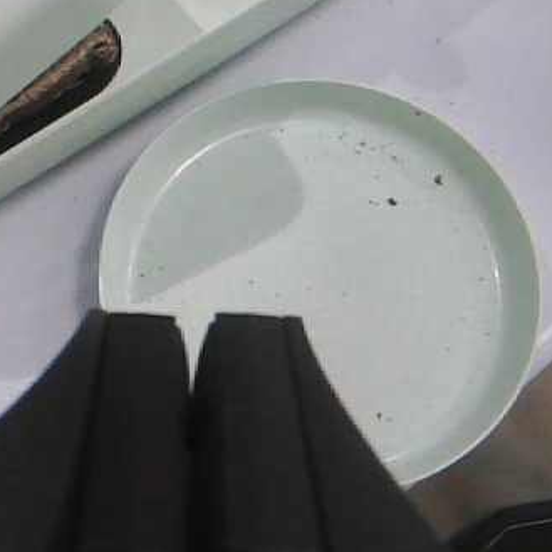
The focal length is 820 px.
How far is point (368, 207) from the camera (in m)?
0.378
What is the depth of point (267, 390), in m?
0.094
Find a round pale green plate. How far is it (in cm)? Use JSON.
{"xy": [322, 202], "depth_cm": 38.0}
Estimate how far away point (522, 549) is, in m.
0.889
